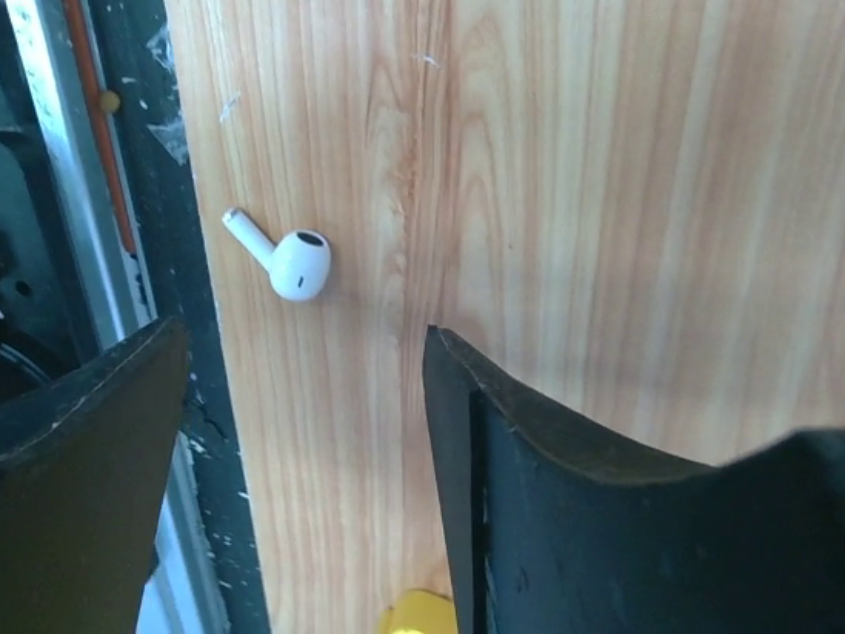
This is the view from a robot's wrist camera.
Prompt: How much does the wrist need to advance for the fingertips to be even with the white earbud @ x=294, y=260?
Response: 26 mm

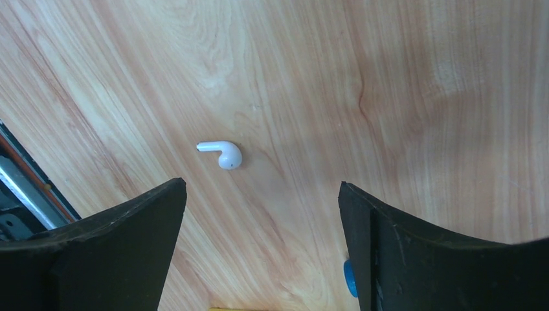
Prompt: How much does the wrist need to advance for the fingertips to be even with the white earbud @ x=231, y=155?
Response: 34 mm

